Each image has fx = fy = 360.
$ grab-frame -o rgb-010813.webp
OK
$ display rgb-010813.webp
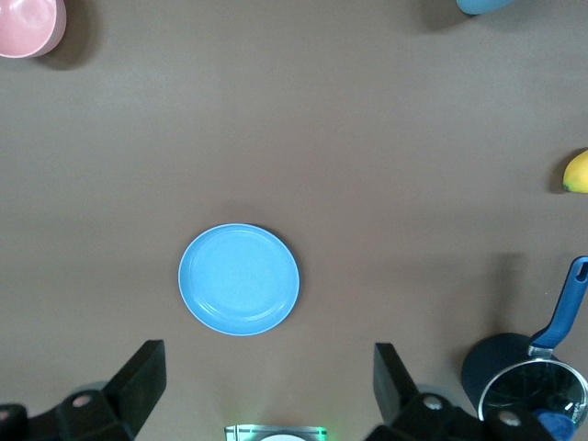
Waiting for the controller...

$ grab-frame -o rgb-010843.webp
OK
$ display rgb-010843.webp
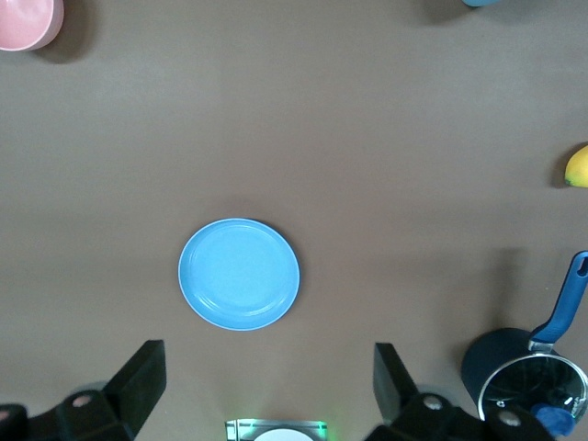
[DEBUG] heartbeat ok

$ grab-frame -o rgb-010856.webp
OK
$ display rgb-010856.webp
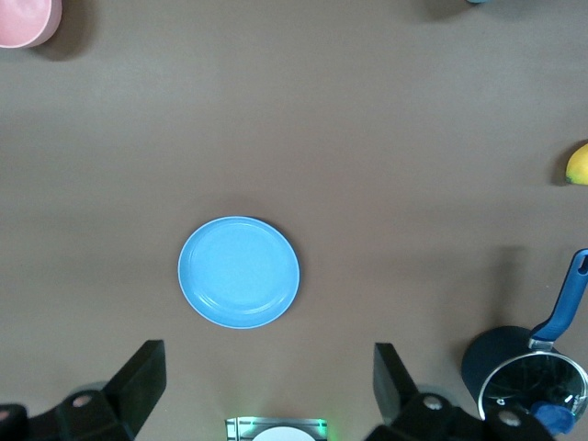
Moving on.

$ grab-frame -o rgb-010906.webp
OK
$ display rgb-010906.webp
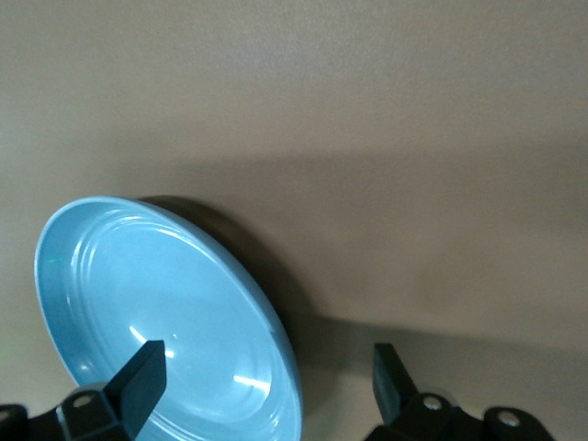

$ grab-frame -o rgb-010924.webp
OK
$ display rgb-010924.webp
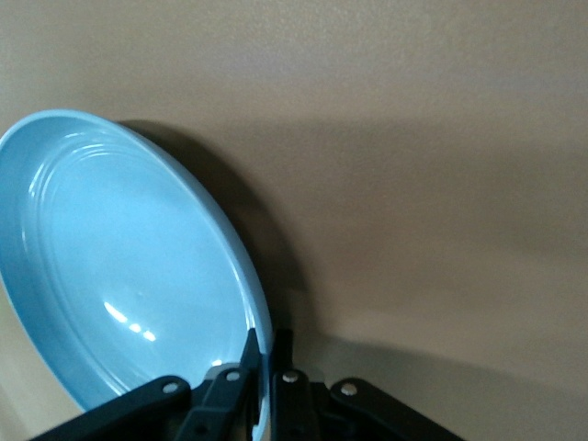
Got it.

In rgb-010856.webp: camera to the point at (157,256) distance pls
approx. 23.8 inches
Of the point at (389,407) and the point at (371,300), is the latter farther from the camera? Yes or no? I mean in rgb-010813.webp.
yes
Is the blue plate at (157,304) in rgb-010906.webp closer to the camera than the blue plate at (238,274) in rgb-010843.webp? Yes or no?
yes
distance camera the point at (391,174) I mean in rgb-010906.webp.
approx. 5.6 inches
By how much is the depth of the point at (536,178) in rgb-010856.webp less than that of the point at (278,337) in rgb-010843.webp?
3.4 inches
